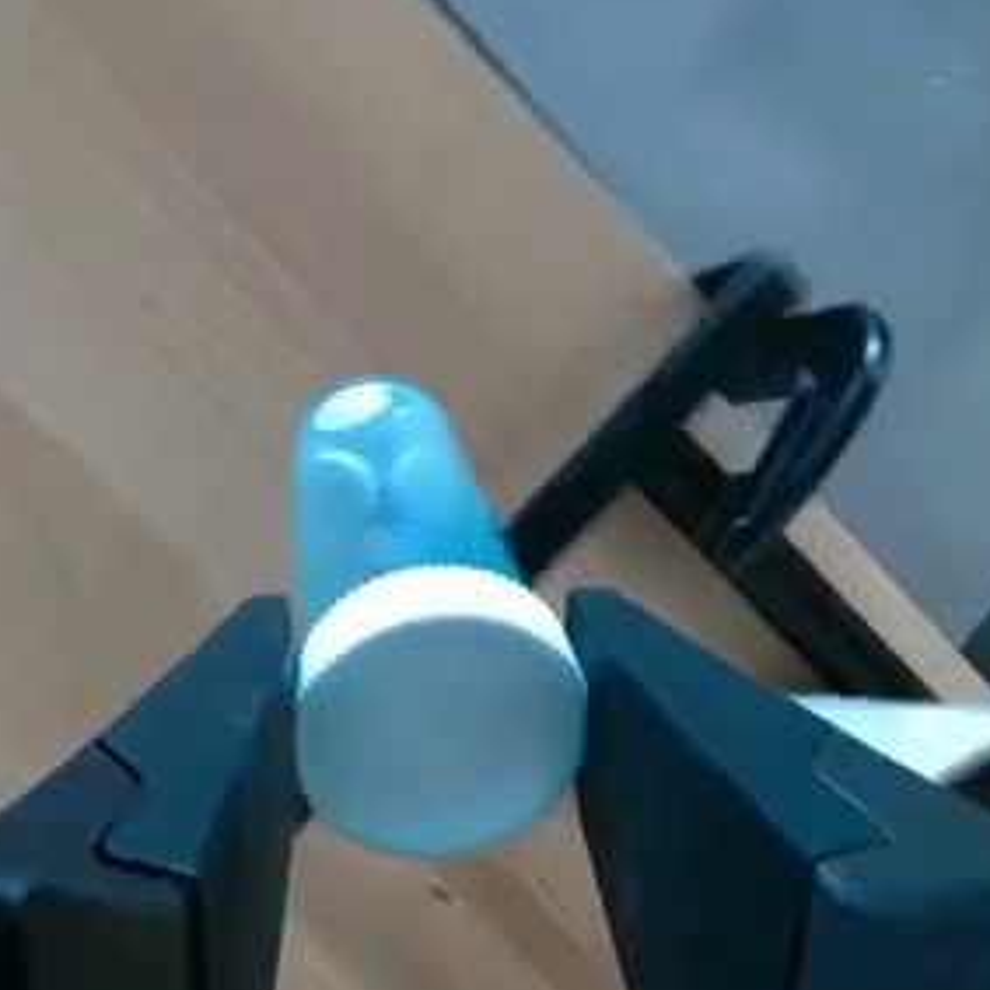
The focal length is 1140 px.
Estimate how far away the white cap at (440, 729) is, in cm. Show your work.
Actual size ~ 2.5 cm
Opposite edges: (440, 568), (440, 855)
Size in pixels = 855 - 568 = 287 px
Distance = focal length * actual size / size in pixels = 1140 * 2.5 / 287 = 9.9 cm
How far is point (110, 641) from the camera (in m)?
0.219
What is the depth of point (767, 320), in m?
0.215
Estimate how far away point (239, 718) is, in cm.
7.8
